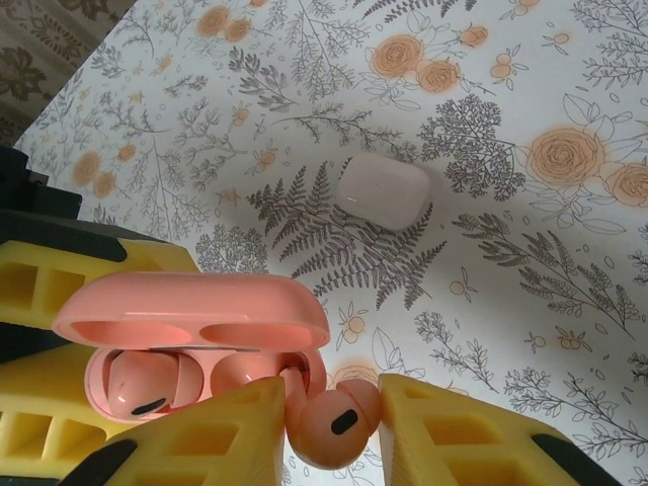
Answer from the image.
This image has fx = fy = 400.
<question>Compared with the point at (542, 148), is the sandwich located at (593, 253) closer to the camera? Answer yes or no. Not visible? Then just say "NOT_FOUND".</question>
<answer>NOT_FOUND</answer>
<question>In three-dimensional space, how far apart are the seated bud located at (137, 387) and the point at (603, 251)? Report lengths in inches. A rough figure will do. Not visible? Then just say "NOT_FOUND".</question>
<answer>about 9 inches</answer>
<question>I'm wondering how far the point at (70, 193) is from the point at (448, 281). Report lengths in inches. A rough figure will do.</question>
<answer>about 8 inches</answer>
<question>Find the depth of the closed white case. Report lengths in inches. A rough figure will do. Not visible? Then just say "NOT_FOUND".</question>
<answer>about 10 inches</answer>
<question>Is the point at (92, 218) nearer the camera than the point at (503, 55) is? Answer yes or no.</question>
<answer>no</answer>
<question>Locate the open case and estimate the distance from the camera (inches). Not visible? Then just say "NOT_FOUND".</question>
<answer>(193, 309), 3 inches</answer>
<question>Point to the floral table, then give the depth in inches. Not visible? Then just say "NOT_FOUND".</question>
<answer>(527, 263), 9 inches</answer>
